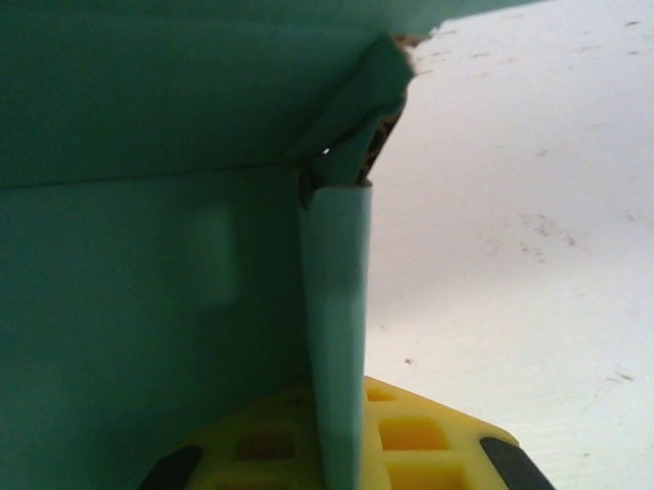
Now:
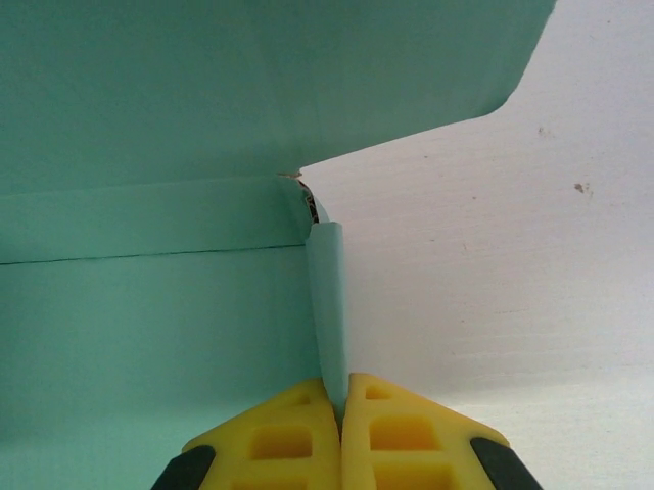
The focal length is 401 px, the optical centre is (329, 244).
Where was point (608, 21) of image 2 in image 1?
[414, 261]
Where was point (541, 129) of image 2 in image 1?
[382, 326]
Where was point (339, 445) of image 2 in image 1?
on the gripper
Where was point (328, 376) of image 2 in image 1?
on the gripper
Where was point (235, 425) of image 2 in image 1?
on the gripper
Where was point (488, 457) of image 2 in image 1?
on the gripper
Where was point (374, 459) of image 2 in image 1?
on the gripper
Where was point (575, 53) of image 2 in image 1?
[398, 280]
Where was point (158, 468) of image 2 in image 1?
out of view
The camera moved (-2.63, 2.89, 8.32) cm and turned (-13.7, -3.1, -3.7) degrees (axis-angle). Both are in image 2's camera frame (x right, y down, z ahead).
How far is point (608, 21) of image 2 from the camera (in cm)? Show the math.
Match in image 1: (414, 261)
Lens distortion: small
Corrected for the turn = (414, 261) rotated by (13.7, 3.1, 3.7) degrees = (441, 170)
Disparity in x = 441 - 608 = -167 px
Pixels from centre = 441 - 329 = 112 px
Depth = (focal length * move right - pixels from centre * move ahead) / disparity = (401 * (-2.63) - 112 * 8.32) / (-167) = (-1054.63 - 931.84) / (-167) = -1986.47 / (-167) = 11.9 cm
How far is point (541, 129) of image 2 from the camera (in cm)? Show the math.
Match in image 1: (382, 326)
Lens distortion: small
Corrected for the turn = (382, 326) rotated by (13.7, 3.1, 3.7) degrees = (401, 233)
Disparity in x = 401 - 541 = -140 px
Pixels from centre = 401 - 329 = 72 px
Depth = (focal length * move right - pixels from centre * move ahead) / disparity = (401 * (-2.63) - 72 * 8.32) / (-140) = (-1054.63 - 599.04) / (-140) = -1653.67 / (-140) = 11.8 cm
